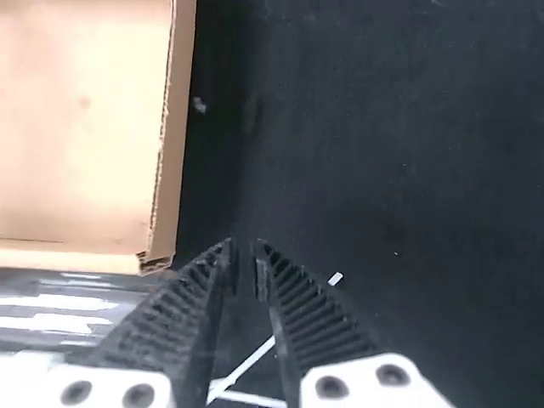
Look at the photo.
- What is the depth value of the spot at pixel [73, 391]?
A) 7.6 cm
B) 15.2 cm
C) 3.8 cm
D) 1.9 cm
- A
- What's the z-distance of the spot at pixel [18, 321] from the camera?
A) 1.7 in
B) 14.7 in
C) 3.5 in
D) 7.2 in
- D
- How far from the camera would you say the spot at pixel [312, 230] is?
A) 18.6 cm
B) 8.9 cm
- A
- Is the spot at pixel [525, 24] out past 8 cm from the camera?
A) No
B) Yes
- B
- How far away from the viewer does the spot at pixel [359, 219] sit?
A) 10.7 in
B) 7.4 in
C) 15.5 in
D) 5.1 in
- B
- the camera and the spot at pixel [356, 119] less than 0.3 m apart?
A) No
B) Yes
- B
